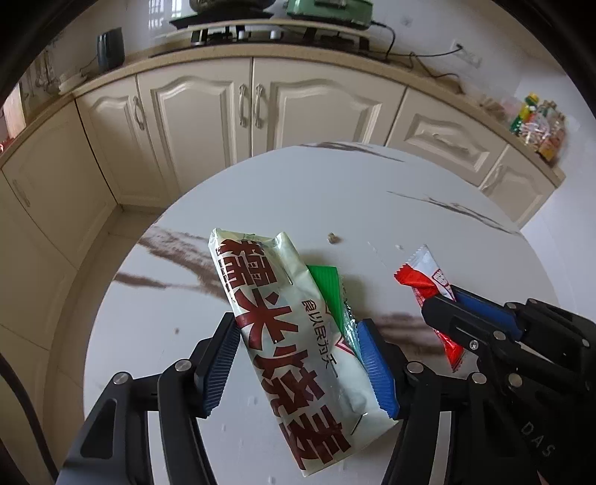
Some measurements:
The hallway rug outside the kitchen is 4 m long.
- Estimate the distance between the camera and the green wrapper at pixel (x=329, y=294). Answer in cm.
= 13.8
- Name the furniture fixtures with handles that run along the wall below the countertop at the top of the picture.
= Cream-coloured kitchen cabinets
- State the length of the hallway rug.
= 4 m
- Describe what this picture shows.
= A black gripper with blue pads reaches over food wrappers on a round white marble-patterned table in a kitchen with cream cabinets.
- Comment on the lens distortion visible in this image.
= The view is wide-angle, with straight edges bowed into curves and dark rounded corners.
